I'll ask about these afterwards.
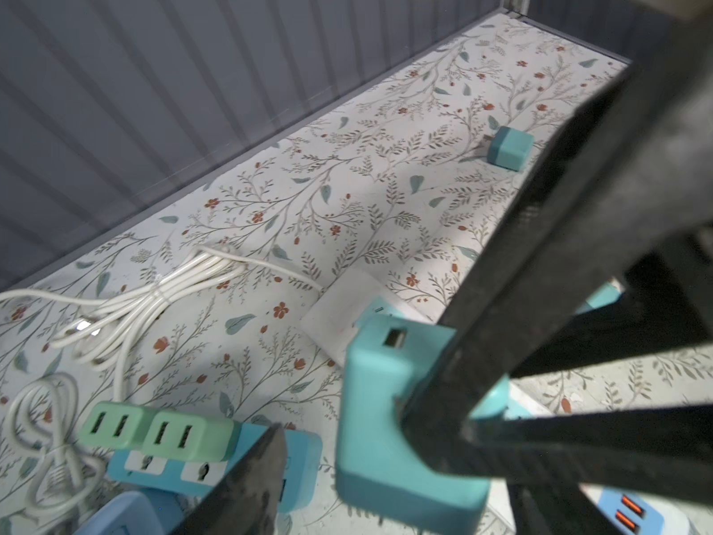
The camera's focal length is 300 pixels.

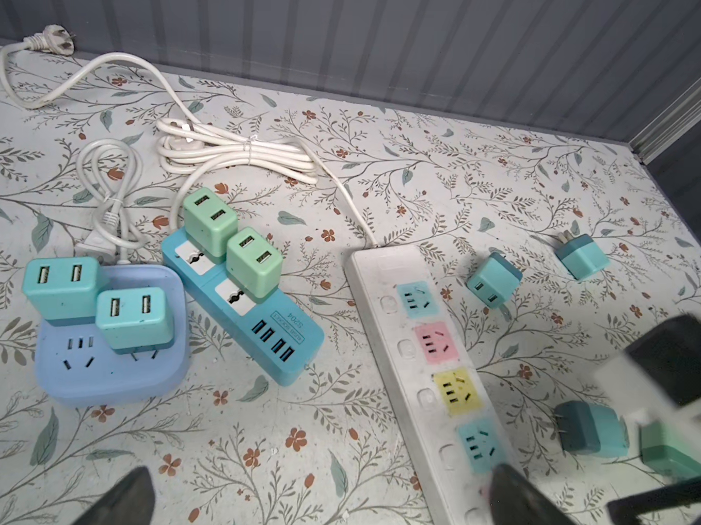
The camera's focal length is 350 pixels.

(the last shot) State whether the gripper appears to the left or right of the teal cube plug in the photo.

right

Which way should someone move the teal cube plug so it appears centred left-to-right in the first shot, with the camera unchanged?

left

